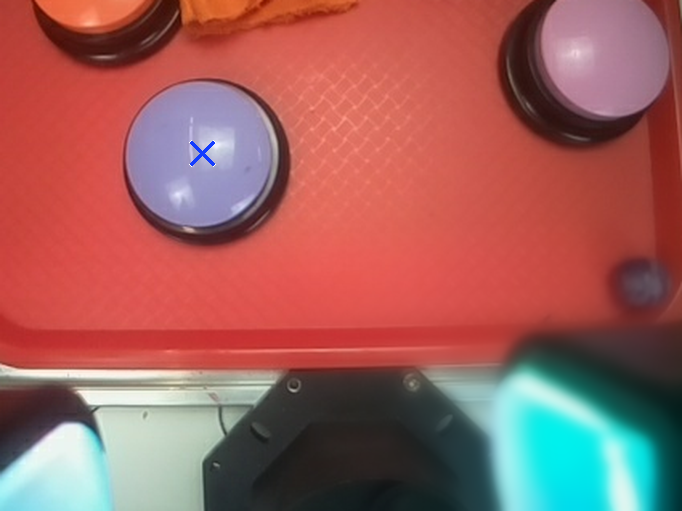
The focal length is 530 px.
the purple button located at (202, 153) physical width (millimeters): 80
